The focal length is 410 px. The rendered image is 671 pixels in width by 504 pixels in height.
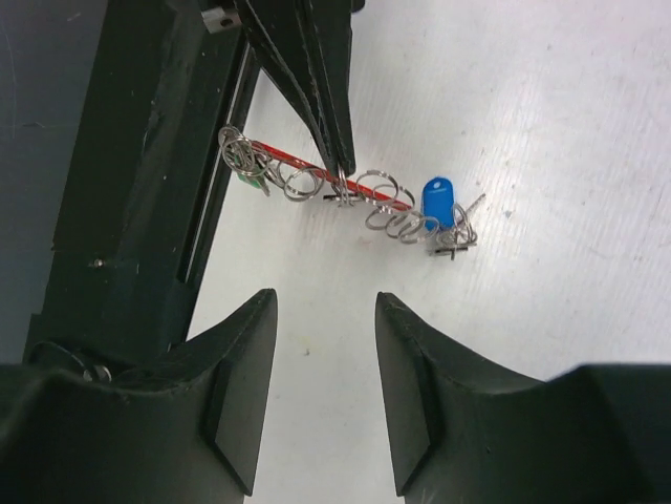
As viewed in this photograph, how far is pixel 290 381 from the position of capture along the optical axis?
344 mm

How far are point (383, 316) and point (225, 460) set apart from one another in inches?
2.49

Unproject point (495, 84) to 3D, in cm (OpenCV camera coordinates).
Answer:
(12.1, -12.4, 30.5)

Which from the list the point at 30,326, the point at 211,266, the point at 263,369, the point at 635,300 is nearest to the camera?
the point at 263,369

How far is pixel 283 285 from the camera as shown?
0.343 m

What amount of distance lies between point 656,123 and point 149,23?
16.18 inches

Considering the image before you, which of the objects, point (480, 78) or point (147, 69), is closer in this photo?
point (480, 78)

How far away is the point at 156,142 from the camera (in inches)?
14.30

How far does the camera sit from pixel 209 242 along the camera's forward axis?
1.183 feet

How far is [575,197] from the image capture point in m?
0.296

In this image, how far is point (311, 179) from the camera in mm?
333

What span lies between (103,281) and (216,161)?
155 millimetres

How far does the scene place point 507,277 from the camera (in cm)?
30.7

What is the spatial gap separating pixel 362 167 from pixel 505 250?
0.126 meters

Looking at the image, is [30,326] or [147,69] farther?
[30,326]

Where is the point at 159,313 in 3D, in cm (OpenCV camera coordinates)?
(-15.6, 5.6, 36.9)

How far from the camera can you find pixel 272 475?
0.349 m

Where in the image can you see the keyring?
[305, 194]
